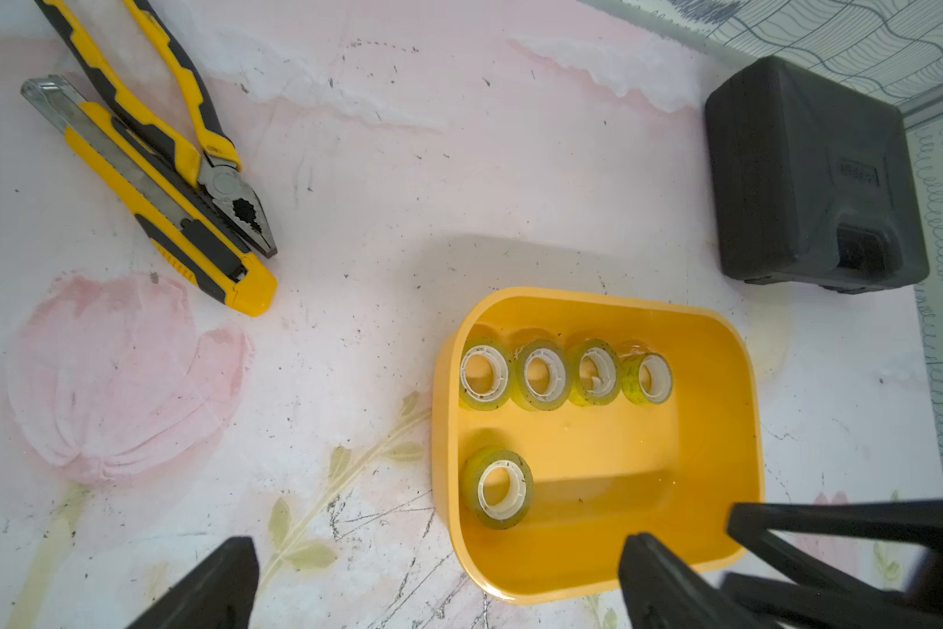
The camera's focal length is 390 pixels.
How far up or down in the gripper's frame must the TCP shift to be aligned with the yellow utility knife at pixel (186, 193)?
2.2 inches up.
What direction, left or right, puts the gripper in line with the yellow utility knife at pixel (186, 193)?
Left.
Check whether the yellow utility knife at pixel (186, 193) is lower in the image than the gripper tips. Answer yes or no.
No.
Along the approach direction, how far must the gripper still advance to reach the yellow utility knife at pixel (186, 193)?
6.6 inches.
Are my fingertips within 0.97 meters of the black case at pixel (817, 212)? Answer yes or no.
Yes.
